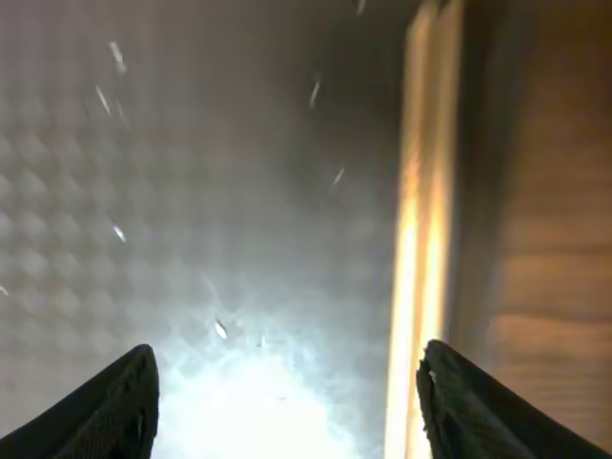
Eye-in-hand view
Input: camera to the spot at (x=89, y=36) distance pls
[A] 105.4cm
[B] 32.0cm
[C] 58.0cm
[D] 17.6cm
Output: [D]
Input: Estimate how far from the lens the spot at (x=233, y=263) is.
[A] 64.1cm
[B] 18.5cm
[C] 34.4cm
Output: [B]
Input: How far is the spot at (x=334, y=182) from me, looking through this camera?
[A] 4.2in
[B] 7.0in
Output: [B]
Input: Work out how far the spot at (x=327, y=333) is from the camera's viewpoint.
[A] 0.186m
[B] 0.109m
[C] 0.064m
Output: [A]
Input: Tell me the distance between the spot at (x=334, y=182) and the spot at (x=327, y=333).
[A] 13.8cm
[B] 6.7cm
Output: [B]
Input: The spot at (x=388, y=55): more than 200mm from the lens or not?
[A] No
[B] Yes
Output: [A]
